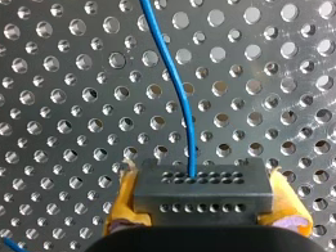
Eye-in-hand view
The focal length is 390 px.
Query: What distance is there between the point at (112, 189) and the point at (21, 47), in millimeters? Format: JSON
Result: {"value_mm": 106}
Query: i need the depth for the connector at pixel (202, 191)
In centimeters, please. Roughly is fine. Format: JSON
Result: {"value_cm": 11}
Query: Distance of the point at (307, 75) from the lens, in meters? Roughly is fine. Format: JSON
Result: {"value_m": 0.22}
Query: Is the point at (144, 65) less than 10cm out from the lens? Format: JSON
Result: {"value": false}
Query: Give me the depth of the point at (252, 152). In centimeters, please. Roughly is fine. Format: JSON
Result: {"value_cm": 24}
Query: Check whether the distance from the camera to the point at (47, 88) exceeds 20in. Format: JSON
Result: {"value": false}
